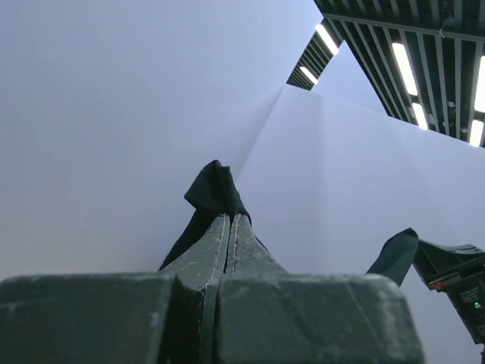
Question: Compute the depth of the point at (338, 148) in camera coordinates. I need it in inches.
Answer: Around 41.0 in.

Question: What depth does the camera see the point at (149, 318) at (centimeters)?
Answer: Around 3.5 cm.

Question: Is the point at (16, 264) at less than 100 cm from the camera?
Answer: Yep.

